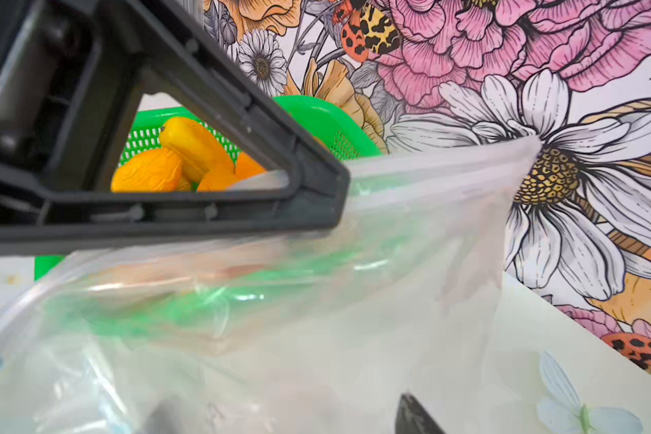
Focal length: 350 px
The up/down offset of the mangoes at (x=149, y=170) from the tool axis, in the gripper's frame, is 3.9 centimeters down.
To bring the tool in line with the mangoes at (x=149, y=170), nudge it left.
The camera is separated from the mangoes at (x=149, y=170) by 36.7 centimeters.
